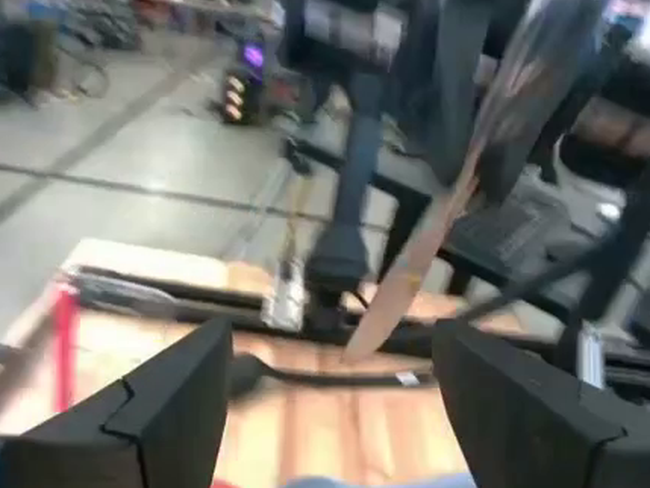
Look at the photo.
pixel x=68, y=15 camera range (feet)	15
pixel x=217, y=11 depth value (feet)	16
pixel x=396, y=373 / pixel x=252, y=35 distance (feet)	13
